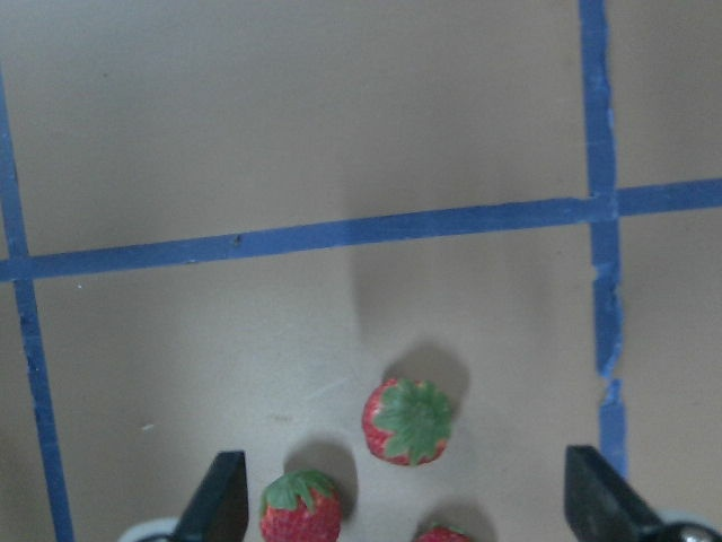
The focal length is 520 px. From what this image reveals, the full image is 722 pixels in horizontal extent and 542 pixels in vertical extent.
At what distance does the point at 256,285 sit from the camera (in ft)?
0.694

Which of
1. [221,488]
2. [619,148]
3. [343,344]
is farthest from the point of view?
[343,344]

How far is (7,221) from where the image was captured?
0.227 metres

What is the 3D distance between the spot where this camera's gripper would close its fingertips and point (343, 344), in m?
0.060

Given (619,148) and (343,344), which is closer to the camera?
(619,148)

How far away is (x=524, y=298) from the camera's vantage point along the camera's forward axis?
0.195 meters

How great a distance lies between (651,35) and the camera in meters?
0.179

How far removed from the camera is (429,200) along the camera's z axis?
19.7cm

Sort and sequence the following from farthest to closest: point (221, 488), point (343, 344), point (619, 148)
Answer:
point (343, 344) > point (619, 148) > point (221, 488)

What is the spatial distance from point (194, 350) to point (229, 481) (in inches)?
3.92

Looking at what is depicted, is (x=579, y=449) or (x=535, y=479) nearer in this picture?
(x=579, y=449)

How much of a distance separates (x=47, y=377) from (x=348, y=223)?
0.152 m

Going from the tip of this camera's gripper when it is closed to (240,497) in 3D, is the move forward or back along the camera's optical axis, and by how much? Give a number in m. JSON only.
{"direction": "back", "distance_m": 0.020}

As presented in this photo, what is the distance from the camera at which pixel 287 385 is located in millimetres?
214

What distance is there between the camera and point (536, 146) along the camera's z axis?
0.189m

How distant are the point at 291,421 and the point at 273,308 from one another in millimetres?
48

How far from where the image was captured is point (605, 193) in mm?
187

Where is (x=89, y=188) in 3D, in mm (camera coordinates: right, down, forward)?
(-114, -36, 219)

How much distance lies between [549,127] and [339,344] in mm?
113

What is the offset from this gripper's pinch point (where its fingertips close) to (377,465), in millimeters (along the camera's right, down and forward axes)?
(-6, 20, 52)

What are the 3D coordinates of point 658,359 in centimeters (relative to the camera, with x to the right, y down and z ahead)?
(10.8, 3.2, 19.0)

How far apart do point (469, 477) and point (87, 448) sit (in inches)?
6.57

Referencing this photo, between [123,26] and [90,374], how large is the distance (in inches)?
5.74

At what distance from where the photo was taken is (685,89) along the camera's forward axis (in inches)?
7.04

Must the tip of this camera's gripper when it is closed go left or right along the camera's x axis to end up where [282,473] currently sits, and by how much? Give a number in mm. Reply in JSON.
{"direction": "left", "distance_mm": 46}

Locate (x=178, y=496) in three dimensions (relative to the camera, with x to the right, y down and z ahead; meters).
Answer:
(-0.080, 0.097, 0.228)
